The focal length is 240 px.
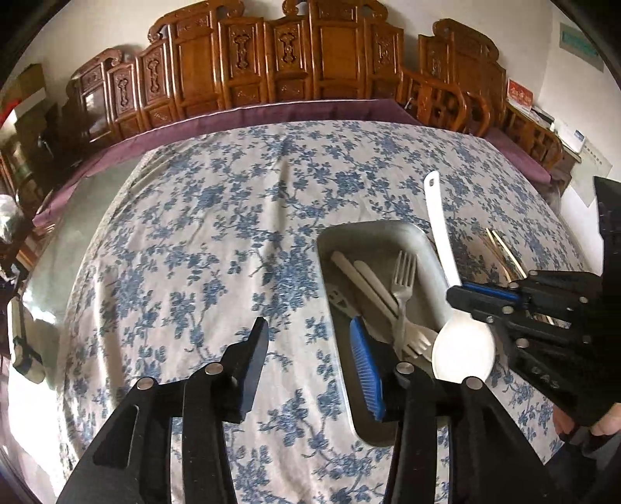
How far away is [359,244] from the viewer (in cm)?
26.6

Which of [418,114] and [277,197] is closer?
[277,197]

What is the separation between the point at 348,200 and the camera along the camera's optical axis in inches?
13.63

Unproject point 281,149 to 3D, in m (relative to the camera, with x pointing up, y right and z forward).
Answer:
(0.229, -0.057, 0.436)

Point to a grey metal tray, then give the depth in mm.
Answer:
(369, 230), 252 mm

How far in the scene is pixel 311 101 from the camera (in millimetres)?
929

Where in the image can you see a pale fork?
(404,279)

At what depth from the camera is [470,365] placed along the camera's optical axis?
0.15 metres

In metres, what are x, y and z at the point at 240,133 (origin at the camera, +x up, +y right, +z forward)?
(0.312, -0.168, 0.495)

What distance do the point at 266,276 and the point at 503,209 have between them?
46.2 cm

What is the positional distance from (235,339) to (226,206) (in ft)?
0.69

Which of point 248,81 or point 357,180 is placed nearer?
point 357,180

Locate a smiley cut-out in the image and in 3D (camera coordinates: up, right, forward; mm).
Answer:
(340,301), at (-39, 31, 248)

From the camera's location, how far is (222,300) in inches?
9.95

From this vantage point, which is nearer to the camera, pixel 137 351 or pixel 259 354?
pixel 259 354

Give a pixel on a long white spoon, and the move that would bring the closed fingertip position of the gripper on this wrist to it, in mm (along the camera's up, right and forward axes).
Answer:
(464, 351), offset (-37, 126, 25)

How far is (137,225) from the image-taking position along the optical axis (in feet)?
1.08

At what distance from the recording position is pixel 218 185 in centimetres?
37.5

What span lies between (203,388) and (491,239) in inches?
16.24

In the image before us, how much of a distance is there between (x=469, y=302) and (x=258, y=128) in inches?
22.28

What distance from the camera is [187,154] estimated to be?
45.0 centimetres
